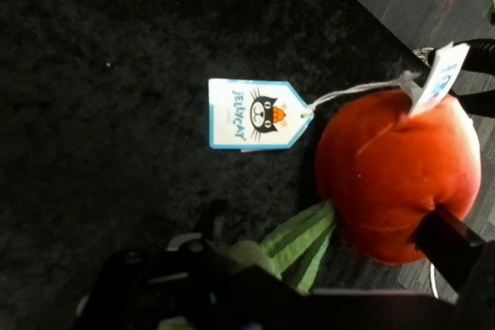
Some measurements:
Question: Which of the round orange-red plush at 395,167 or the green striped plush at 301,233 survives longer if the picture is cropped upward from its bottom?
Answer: the round orange-red plush

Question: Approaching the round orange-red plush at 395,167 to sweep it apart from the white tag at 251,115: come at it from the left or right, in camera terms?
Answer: left

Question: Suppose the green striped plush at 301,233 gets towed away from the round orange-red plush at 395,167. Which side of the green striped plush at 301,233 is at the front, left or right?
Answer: left

